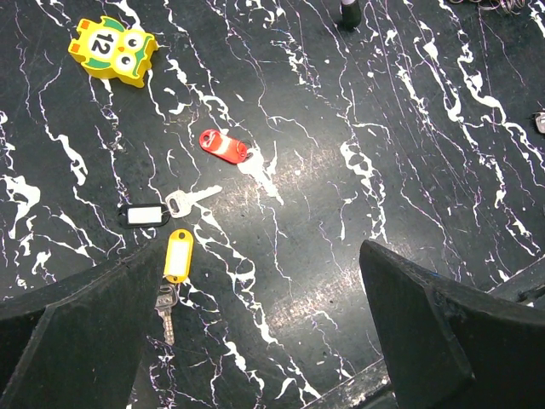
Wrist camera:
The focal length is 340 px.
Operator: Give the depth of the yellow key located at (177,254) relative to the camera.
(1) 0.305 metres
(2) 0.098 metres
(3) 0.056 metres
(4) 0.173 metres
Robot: 1
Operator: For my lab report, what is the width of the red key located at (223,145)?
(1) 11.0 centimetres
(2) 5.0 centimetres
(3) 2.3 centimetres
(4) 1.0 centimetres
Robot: 3
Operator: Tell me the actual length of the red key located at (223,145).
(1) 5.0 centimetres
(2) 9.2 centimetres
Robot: 1
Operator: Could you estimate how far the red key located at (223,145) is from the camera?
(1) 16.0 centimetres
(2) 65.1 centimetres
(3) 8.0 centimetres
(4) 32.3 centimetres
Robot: 4
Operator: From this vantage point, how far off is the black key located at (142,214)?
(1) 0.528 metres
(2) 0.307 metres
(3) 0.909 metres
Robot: 2
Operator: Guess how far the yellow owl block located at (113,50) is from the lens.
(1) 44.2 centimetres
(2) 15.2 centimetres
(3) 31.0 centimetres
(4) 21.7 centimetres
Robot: 3
